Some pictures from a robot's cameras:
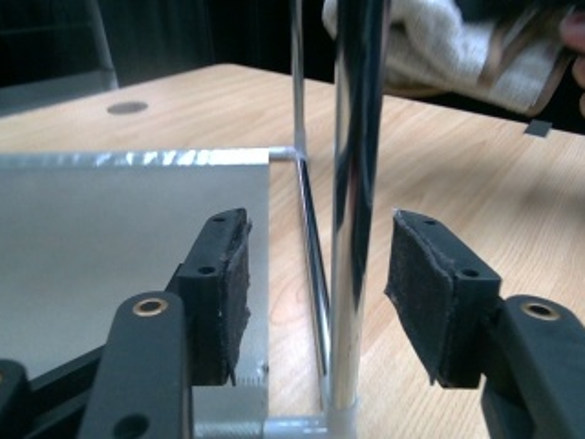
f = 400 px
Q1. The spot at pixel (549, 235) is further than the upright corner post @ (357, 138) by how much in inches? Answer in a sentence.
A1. That's about 8.1 in.

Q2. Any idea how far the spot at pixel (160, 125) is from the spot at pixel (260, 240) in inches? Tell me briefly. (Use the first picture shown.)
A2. Around 9.9 in.

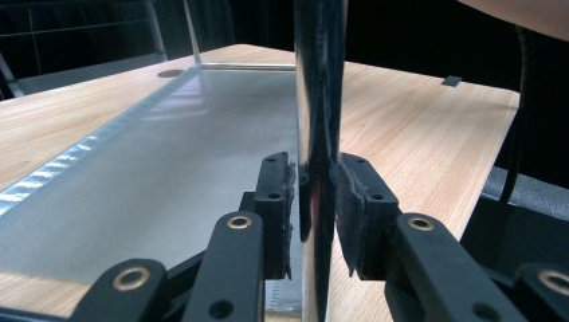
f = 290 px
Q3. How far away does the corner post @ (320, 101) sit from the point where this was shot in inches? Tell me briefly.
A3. 2.6 in.

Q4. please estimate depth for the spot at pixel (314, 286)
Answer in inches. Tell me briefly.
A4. Close to 3.2 in.

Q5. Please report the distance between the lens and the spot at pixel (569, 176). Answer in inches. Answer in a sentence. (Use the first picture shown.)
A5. Its depth is about 13.9 in.

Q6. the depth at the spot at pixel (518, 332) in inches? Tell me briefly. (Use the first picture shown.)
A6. Close to 2.5 in.

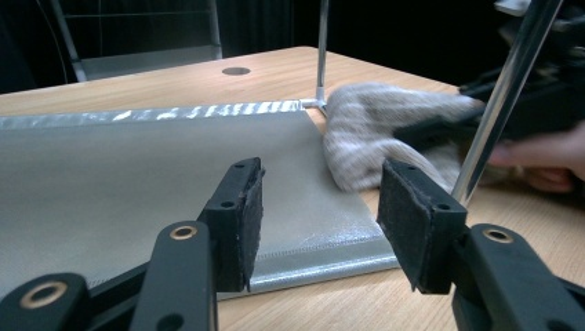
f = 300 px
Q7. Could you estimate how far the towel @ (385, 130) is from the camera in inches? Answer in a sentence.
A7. The towel @ (385, 130) sits about 10.0 in away.

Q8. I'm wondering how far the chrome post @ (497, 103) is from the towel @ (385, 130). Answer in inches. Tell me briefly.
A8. Somewhere around 6.3 in.

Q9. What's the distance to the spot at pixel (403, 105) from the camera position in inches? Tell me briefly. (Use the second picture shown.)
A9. About 15.4 in from the camera.

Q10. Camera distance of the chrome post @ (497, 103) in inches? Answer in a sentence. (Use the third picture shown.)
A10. It's 3.8 in away.

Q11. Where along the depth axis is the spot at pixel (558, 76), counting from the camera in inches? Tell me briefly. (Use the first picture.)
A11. Estimated at 9.9 in.

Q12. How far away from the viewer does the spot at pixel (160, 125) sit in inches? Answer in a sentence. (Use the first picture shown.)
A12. The spot at pixel (160, 125) sits about 17.6 in away.

